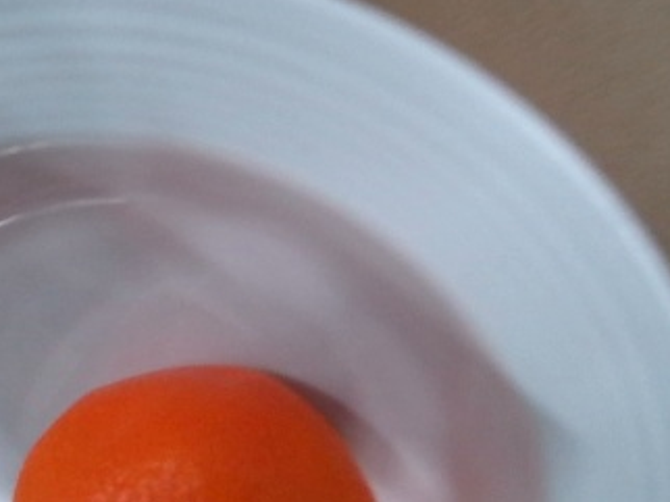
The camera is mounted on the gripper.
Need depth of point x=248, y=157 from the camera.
Its depth is about 5.6in.
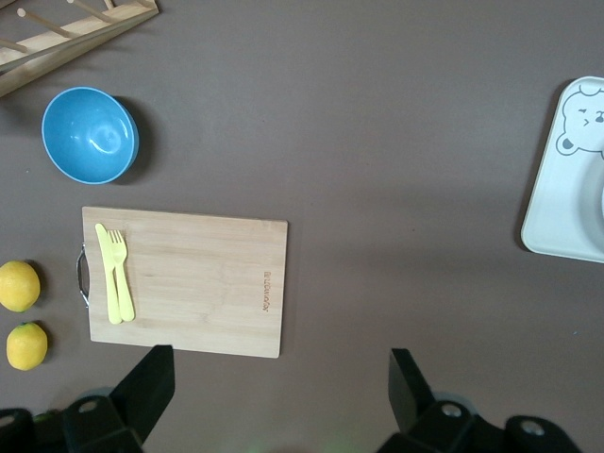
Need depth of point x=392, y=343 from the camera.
Its depth is about 24.6in.
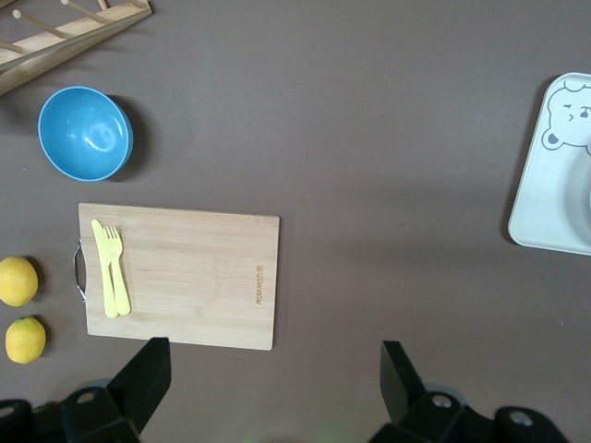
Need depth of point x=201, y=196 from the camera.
Its depth is about 23.0in.
